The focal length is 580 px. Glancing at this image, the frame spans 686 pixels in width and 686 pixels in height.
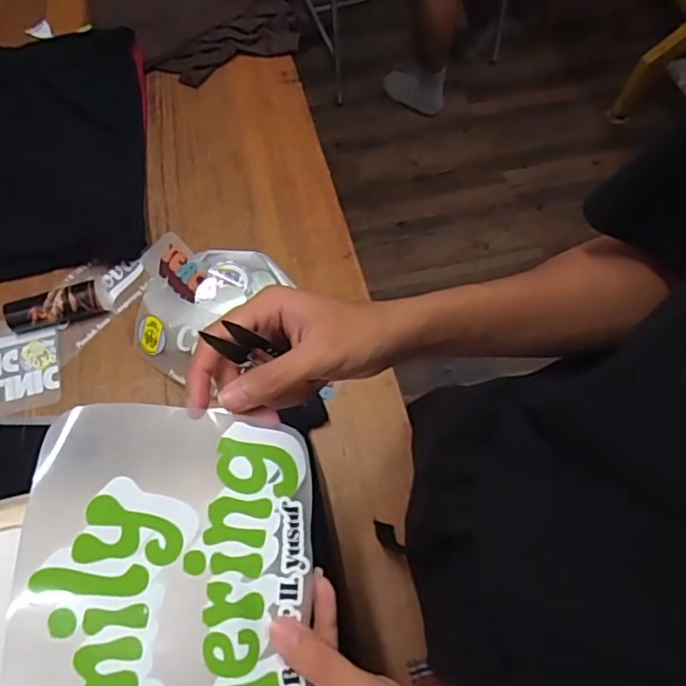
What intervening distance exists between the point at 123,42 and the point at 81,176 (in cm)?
27.7

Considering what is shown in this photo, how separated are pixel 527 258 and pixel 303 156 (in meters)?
1.128

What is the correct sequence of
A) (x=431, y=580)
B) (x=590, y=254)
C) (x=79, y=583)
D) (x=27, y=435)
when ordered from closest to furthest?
(x=79, y=583) → (x=590, y=254) → (x=431, y=580) → (x=27, y=435)

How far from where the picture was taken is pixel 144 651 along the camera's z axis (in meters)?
0.260

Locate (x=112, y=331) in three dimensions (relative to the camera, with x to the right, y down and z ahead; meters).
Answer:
(-0.328, -0.016, 0.792)

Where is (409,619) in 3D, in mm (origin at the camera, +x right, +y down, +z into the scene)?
(72, 310, 665)

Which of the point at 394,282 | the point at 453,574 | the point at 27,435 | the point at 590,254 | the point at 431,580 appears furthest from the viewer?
the point at 394,282

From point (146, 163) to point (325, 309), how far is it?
2.346ft

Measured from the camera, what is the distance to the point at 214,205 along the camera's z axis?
89.9cm

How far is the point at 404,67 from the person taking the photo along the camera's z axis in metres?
2.135

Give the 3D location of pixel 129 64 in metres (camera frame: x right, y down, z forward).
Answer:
(-0.378, -0.492, 0.988)

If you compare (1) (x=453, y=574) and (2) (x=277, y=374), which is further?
(1) (x=453, y=574)

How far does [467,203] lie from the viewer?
1.948 meters

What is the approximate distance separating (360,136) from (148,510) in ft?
6.196

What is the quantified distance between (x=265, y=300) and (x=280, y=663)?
194 mm

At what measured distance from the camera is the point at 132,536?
10.91 inches

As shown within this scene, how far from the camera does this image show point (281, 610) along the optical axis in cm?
30.6

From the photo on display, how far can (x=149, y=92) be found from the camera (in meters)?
0.985

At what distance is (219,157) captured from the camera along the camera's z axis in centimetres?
94.7

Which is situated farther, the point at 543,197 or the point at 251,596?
the point at 543,197

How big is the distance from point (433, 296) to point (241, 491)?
18.0cm

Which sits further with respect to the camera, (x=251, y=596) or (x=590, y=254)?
(x=590, y=254)

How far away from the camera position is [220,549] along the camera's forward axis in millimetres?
299
